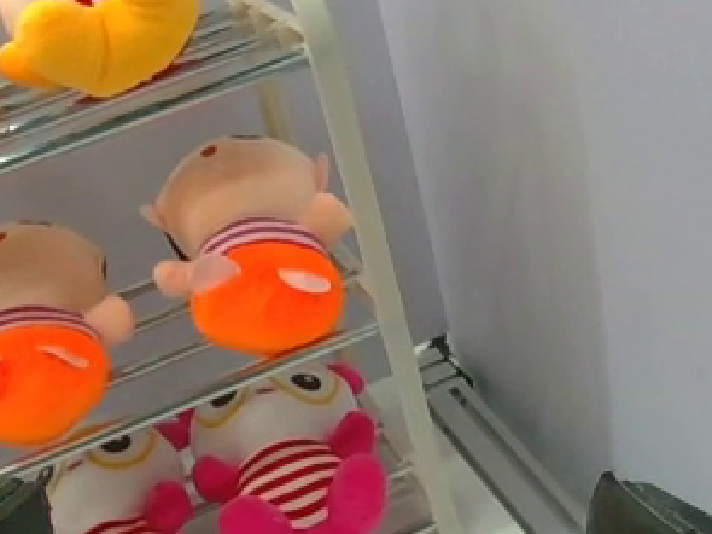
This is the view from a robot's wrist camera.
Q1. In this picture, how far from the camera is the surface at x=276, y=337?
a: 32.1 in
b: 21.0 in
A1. b: 21.0 in

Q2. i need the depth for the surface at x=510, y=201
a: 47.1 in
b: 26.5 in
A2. b: 26.5 in

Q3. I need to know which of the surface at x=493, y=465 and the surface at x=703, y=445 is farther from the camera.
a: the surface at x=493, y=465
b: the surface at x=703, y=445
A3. a: the surface at x=493, y=465

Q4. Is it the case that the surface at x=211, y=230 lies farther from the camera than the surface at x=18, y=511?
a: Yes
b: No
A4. a: Yes

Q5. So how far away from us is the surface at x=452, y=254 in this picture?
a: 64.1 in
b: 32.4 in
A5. b: 32.4 in

